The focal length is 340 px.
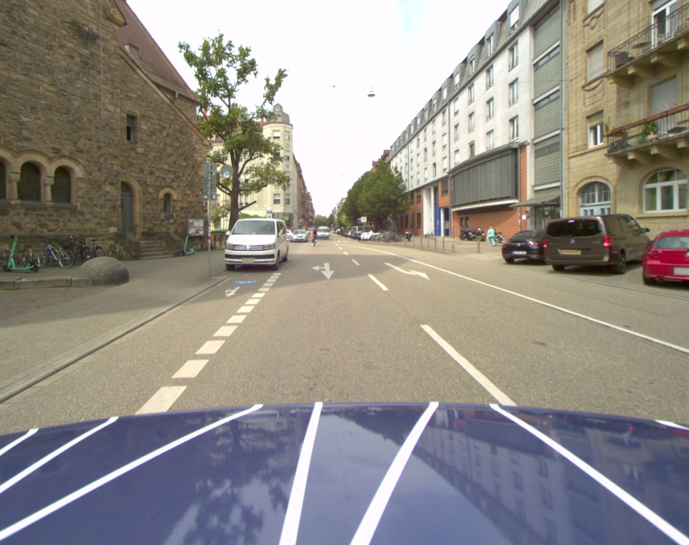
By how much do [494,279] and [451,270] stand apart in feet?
8.13

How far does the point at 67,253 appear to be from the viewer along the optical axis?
35.5 feet

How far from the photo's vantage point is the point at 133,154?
15455 millimetres

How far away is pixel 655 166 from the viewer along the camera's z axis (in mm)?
15023

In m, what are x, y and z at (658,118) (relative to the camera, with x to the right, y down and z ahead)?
(12.06, -5.99, 13.54)

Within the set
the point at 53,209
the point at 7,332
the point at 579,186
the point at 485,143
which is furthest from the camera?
the point at 485,143

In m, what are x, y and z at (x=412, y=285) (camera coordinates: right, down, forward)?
(1.91, 0.32, 10.11)

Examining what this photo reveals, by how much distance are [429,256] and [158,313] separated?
16.2 metres

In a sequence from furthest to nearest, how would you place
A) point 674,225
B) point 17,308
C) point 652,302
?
point 674,225, point 652,302, point 17,308

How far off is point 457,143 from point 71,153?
113 feet

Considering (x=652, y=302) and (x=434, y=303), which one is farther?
(x=652, y=302)

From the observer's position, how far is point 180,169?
18.2 meters

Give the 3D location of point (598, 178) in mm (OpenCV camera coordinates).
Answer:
(13251, -5014, 18545)

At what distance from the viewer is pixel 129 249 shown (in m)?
13.7

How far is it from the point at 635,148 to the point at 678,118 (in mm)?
1616

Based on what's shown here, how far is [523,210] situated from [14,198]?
2836cm

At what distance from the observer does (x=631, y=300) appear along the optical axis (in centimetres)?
862

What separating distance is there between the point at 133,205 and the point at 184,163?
411 centimetres

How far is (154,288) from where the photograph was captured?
9200 millimetres

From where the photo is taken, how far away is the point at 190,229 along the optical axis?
19.0m

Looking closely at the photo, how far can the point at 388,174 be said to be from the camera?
163ft

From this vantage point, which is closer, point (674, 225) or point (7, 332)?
point (7, 332)

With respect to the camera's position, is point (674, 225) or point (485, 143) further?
point (485, 143)
